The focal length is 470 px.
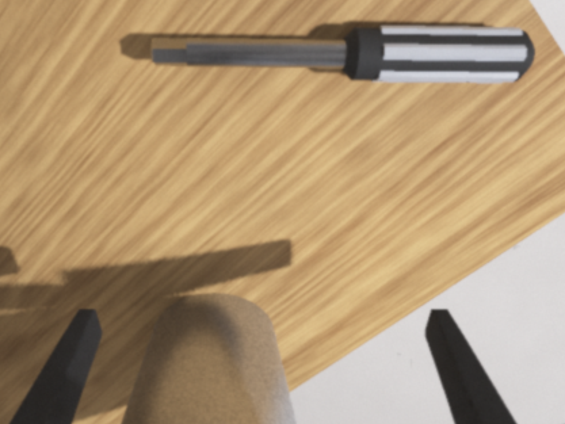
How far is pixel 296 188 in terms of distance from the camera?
175 mm

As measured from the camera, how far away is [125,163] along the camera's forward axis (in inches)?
6.41

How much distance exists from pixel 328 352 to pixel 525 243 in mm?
101

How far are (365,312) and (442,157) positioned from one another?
0.267ft

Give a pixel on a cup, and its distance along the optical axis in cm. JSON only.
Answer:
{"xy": [210, 386], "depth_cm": 15.8}

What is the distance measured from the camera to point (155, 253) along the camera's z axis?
0.613 ft

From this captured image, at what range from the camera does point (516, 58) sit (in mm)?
137

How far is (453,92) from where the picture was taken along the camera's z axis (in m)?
0.158

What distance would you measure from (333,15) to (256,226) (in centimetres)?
8.2

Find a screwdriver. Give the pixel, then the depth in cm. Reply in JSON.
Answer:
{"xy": [371, 53], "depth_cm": 13.3}

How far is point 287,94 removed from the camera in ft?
0.503

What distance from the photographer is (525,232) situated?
196 mm

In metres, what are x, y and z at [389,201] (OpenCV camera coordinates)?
(0.041, -0.004, 0.182)

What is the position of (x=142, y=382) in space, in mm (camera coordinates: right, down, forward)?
(-51, 62, 171)

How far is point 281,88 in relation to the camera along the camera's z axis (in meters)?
0.152
